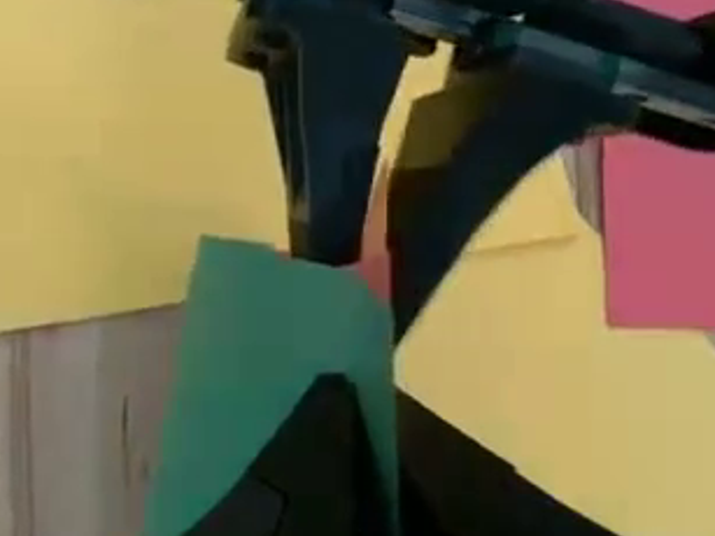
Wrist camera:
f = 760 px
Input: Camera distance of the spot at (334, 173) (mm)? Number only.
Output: 162
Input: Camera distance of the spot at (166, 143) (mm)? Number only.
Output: 340
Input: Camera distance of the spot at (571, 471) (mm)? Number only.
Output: 375
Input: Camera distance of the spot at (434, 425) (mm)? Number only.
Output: 87
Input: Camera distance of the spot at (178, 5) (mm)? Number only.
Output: 356
